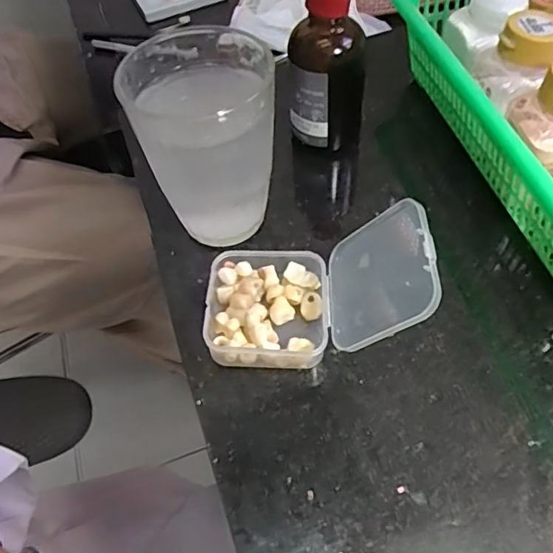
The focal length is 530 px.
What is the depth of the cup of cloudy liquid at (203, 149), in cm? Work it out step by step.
Opposite edges: (201, 25), (203, 245)
Real span ≈ 10.6 cm
Span in pixels = √((203 - 201)² + (245 - 25)²) = 220 px
Depth = focal length · real span / span in pixels = 530 · 10.6 / 220 = 25.5 cm
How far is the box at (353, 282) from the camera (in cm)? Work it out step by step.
Opposite edges: (202, 330), (436, 259)
Real span ≈ 10.8 cm
Span in pixels = √((436 - 202)² + (330 - 259)²) = 245 px
Depth = focal length · real span / span in pixels = 530 · 10.8 / 245 = 23.4 cm
